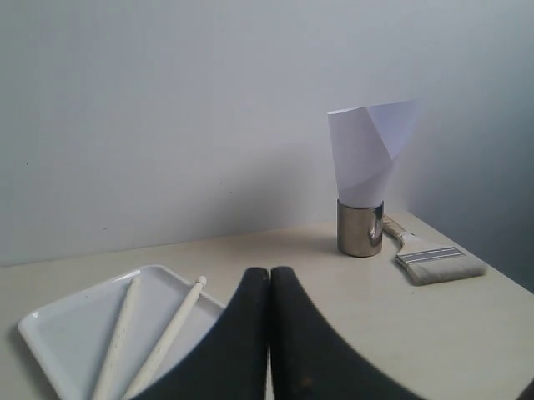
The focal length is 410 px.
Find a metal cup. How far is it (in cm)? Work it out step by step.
Position in the image: (360, 227)
Edge pixels: (337, 229), (382, 229)
Size in the image = 382 - 337 = 45 px
Actual size ~ 6.7 cm
Distance = focal length * actual size / size in the image = 410 * 6.7 / 45 = 61.0 cm
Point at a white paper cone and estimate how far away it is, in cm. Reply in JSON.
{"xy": [367, 153], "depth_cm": 54.0}
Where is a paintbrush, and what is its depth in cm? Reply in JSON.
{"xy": [430, 258], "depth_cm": 58.3}
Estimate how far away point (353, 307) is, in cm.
50.7
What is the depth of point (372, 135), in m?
0.52
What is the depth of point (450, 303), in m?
0.51
